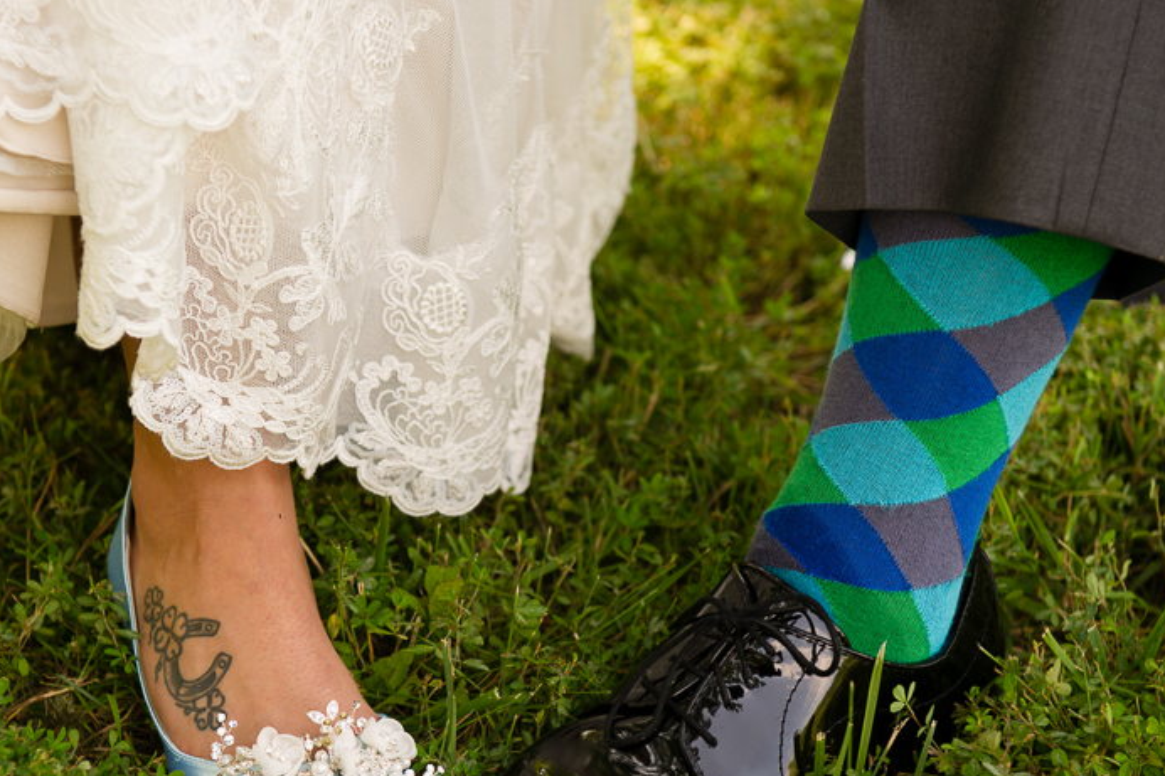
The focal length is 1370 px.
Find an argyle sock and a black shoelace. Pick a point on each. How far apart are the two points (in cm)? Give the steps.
Argyle sock: at (923, 418), depth ≈ 58.9 cm
Black shoelace: at (706, 665), depth ≈ 58.8 cm
Difference in the image plane ≈ 14.1 cm
Depth difference = 58.9 − 58.8 = 0.1 cm
Straight-line distance = √(difference in the image plane² + depth difference²) = √(14.1² + 0.1²) = 14.1 cm
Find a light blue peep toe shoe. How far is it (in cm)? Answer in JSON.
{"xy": [287, 773], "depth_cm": 56.4}
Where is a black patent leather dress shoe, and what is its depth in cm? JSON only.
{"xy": [704, 743], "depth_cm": 56.7}
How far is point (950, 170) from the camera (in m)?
0.55
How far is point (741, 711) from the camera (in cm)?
57.4
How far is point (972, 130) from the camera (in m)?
0.54
